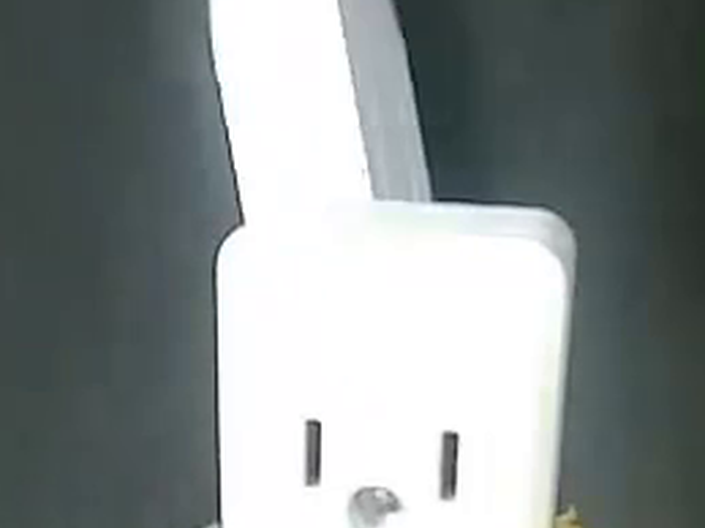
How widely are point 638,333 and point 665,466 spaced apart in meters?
0.021

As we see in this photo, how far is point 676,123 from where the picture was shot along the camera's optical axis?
182 mm

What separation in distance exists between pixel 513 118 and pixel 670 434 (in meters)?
0.054

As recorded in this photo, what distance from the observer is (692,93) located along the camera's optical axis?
0.181m

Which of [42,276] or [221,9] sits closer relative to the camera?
[221,9]

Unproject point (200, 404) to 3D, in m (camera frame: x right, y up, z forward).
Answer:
(-0.028, -0.025, 0.222)

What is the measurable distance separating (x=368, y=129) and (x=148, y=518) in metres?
0.097

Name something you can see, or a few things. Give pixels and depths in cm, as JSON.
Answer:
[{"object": "outlet socket", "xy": [390, 453], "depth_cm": 11.3}]

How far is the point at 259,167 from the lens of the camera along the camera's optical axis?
0.581 ft

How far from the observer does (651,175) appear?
18.4 cm

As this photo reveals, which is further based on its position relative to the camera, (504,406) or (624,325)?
(624,325)

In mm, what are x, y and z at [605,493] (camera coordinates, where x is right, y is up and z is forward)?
(40, -36, 192)

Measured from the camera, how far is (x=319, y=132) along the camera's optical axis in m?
0.172

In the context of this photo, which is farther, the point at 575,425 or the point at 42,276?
the point at 42,276

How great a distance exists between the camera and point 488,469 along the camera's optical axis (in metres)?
0.112

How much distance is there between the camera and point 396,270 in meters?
0.110

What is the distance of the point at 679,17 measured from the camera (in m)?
0.180
